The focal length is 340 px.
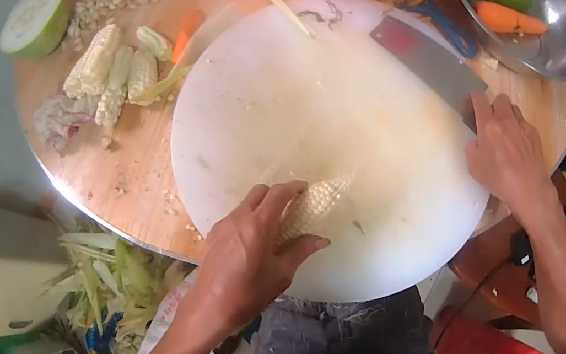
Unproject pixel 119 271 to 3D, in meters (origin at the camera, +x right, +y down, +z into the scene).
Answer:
(-0.430, 0.249, 0.793)

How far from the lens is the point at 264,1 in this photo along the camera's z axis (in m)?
0.52

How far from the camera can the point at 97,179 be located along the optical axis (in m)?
0.45

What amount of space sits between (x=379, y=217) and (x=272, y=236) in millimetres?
150

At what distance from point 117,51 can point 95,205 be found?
22.3 centimetres

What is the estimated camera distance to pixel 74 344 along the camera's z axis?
761 mm

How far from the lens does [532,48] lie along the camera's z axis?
455 millimetres

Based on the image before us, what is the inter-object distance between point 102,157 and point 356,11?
0.43 m

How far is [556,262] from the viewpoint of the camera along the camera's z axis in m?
0.26

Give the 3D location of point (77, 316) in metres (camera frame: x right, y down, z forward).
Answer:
(-0.627, 0.425, 0.834)

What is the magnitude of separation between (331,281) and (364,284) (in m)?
0.04

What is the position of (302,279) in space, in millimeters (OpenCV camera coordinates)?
(22, 117, 377)

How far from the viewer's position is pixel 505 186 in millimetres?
300

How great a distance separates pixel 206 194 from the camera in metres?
0.40

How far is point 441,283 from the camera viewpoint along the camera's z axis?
1.01m

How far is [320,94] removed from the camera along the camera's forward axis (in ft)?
1.39
